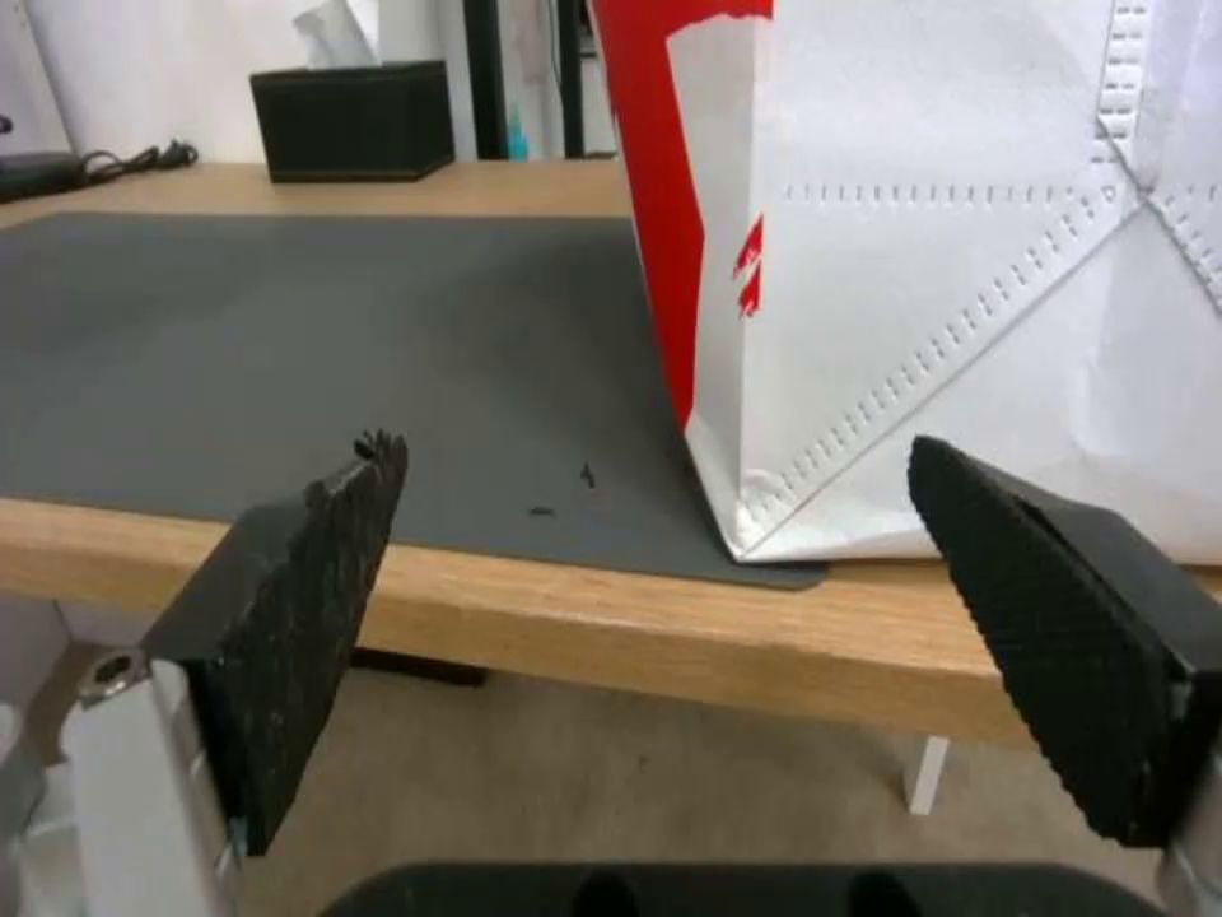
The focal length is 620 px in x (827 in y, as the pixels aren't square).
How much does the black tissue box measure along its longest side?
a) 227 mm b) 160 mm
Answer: a
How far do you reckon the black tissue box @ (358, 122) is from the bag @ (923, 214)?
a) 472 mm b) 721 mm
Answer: b
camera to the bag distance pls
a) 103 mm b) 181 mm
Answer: b
